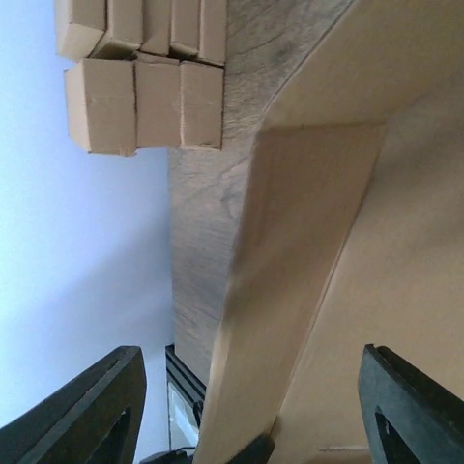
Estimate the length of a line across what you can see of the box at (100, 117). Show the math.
Physical size ~ 9.2 cm
Edge pixels: (100, 60), (100, 153)
Apparent size = 153 - 60 = 93 px
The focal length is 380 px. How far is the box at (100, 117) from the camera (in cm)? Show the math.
Distance = focal length * physical size / apparent size = 380 * 9.2 / 93 = 37.6 cm
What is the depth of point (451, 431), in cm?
5.8
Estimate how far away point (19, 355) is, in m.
0.611
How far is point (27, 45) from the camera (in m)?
0.572
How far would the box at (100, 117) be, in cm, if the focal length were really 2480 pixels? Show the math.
Distance = focal length * physical size / apparent size = 2480 * 9.2 / 93 = 245.3 cm
